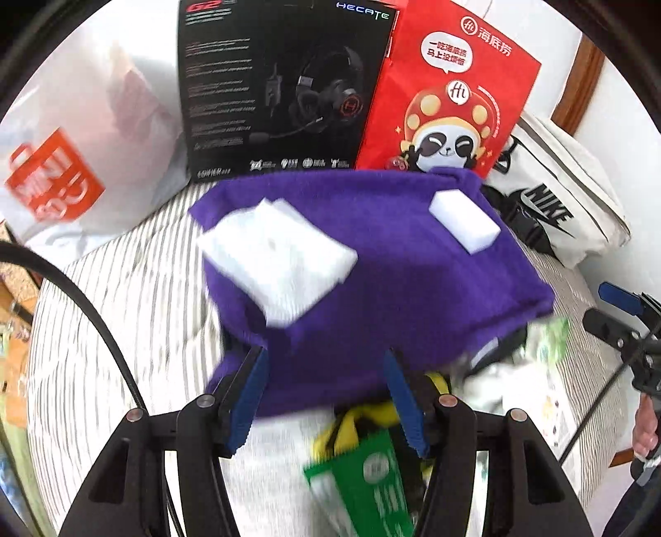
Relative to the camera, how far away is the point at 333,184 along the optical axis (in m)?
0.252

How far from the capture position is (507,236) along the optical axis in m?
0.255

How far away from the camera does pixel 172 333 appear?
172 millimetres

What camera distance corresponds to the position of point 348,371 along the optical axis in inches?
6.89

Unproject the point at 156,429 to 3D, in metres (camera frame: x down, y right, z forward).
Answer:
(0.048, -0.057, 0.061)

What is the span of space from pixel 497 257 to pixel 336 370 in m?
0.245

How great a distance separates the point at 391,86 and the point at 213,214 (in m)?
0.229

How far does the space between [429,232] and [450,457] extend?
256 millimetres

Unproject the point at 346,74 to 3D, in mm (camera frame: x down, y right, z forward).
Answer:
(-218, 21, 192)

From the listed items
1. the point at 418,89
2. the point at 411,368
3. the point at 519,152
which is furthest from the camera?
the point at 519,152

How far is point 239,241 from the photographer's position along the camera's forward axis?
0.583 feet

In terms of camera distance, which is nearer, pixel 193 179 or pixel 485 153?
pixel 193 179

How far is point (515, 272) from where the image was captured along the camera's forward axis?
24.5cm

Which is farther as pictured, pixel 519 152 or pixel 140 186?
pixel 519 152

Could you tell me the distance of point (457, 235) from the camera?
262 millimetres

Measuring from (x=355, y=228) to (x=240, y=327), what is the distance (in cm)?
15.3

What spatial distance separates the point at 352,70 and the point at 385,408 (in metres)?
0.303

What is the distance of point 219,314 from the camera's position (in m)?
0.149

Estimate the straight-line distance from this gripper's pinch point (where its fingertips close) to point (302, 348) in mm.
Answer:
53

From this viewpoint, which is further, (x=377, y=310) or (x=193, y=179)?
(x=193, y=179)

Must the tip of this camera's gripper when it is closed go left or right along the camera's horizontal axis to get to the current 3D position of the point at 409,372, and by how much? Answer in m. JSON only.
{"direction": "right", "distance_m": 0.032}

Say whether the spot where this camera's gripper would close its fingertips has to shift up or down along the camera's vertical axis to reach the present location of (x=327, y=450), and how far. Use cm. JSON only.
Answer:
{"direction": "down", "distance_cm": 6.4}

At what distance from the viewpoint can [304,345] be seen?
0.593 ft

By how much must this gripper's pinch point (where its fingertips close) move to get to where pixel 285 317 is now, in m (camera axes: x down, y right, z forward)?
(-0.014, -0.028, 0.039)

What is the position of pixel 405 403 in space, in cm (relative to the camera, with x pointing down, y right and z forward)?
(4.2, 2.8, 8.1)

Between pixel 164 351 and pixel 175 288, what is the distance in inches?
2.25

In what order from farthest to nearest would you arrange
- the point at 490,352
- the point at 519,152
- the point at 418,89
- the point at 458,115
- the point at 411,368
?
1. the point at 519,152
2. the point at 458,115
3. the point at 418,89
4. the point at 490,352
5. the point at 411,368
